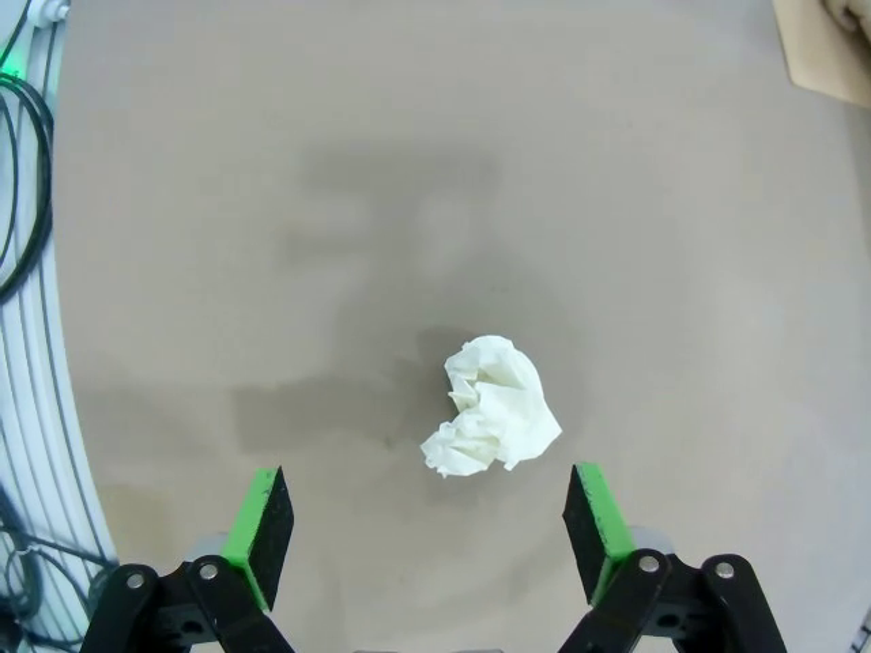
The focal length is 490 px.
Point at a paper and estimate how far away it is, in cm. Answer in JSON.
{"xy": [506, 422], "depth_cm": 18.5}
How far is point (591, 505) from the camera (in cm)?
11.2
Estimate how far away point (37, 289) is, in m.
0.32
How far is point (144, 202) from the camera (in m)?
0.19
